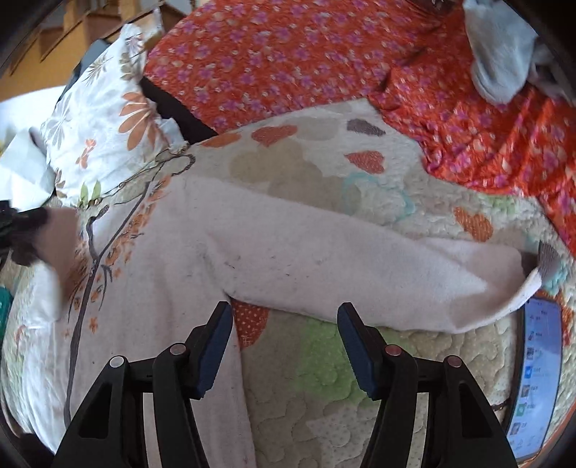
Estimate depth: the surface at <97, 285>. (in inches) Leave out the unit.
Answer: 8.4
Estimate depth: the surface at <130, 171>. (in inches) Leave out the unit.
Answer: 15.3
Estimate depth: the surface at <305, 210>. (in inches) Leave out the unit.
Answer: 8.7
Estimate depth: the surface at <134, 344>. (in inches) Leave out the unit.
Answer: 6.2
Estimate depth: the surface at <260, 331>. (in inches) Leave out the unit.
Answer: 6.4
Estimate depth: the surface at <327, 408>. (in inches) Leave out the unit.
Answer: 4.5
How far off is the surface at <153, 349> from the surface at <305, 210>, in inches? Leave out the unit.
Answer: 7.7
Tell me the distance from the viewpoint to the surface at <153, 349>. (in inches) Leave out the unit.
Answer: 6.0
